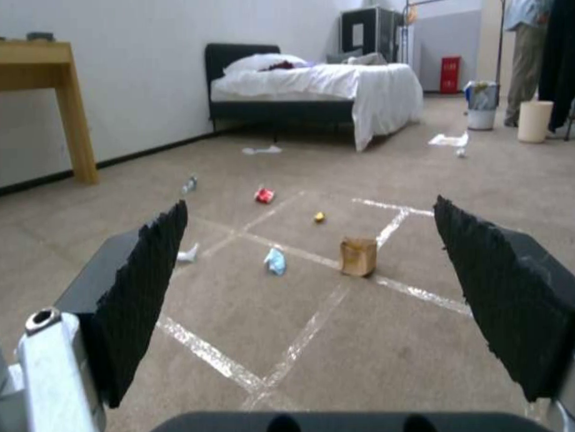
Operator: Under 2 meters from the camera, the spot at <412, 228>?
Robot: Yes.
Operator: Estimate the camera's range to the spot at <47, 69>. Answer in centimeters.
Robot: 225.9 centimeters.
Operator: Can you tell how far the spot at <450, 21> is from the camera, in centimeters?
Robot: 588.6 centimeters.
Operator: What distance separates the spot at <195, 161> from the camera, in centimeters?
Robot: 279.8 centimeters.
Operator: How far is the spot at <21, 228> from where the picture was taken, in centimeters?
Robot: 172.8 centimeters.
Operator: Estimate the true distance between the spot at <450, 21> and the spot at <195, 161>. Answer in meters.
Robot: 5.666 meters.
